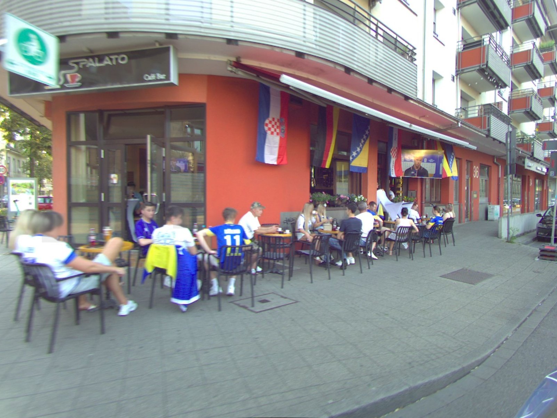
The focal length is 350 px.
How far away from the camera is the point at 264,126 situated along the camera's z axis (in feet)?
23.4

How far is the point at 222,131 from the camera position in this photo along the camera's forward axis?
712cm

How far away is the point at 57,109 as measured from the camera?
26.4ft

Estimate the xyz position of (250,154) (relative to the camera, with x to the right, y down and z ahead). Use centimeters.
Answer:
(-59, -112, 736)

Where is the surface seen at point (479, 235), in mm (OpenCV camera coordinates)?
(7178, 919, 12326)

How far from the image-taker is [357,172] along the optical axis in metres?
10.6

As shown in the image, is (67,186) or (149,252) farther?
(67,186)

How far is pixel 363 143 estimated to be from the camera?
9.52m

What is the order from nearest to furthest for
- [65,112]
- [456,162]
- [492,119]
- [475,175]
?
1. [65,112]
2. [492,119]
3. [456,162]
4. [475,175]

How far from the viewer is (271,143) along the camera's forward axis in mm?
7261

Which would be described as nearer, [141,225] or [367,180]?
[141,225]

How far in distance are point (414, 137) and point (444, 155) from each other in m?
1.59

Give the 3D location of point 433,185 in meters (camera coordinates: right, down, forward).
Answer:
(6.56, -0.95, 14.57)

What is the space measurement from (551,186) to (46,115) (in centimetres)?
4183

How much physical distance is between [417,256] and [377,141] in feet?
12.8

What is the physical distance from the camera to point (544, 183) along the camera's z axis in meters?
33.2

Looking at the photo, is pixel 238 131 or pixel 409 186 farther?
pixel 409 186

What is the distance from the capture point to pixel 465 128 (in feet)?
43.5

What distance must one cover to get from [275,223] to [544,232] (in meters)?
12.7

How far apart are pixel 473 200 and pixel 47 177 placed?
26.7 m

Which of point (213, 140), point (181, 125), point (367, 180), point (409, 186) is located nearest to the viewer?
point (213, 140)

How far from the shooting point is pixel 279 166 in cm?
774

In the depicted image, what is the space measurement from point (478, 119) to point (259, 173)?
38.3 feet
